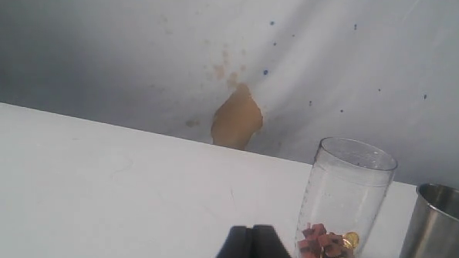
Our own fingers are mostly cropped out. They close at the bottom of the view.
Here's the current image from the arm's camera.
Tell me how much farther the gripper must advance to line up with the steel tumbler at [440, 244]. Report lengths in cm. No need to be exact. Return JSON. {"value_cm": 24}
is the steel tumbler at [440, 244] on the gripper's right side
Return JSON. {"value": true}
